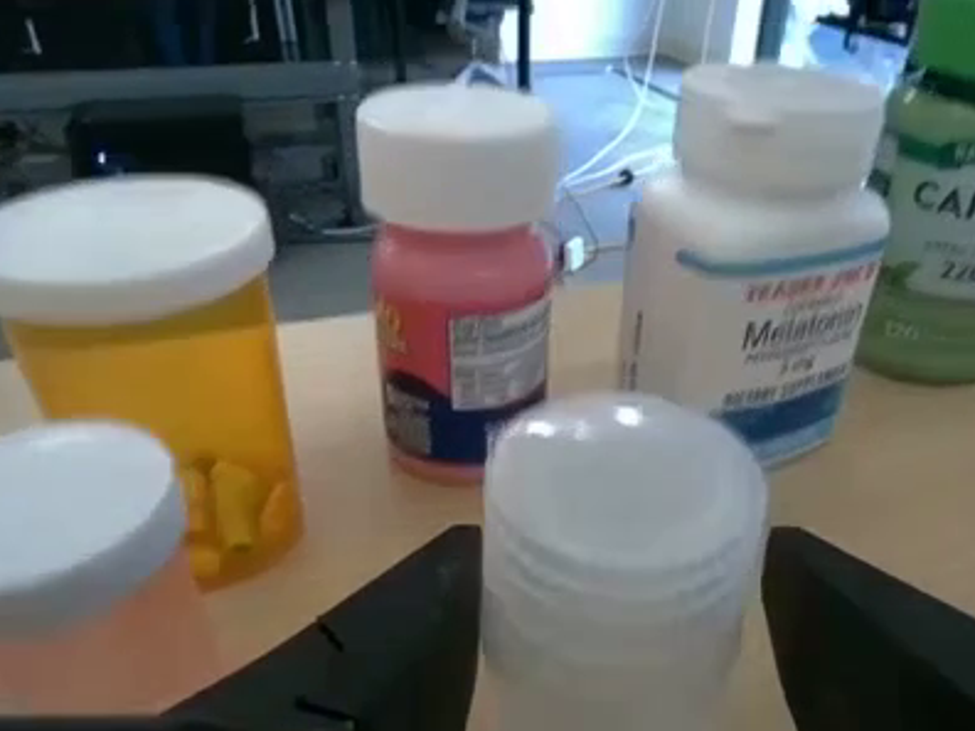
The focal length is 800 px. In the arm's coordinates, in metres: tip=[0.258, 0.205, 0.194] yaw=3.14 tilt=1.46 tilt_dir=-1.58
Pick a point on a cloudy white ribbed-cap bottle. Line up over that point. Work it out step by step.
Cloudy white ribbed-cap bottle: pixel (604, 599)
Where the gripper would land: (623, 575)
Offset right in the picture ≈ -0.004 m
Offset up in the picture ≈ -0.011 m
Picture right, in the arm's axes = (cos(yaw), sin(yaw)) = (cos(3.14), sin(3.14)) = (-1.000, 0.002)
Picture up, in the arm's axes = (-sin(yaw), cos(yaw)) = (-0.002, -1.000)
Move = offset right · picture right + offset up · picture up = -0.004 · (-1.000, 0.002) + (-0.011) · (-0.002, -1.000) = (0.004, 0.011) m
New position = tip + move = (0.258, 0.205) + (0.004, 0.011) = (0.262, 0.216) m
Length of the move = √(0.004² + 0.011²) = 0.012 m
Lined up already (within 0.02 m)? 0.012 < 0.02, so yes
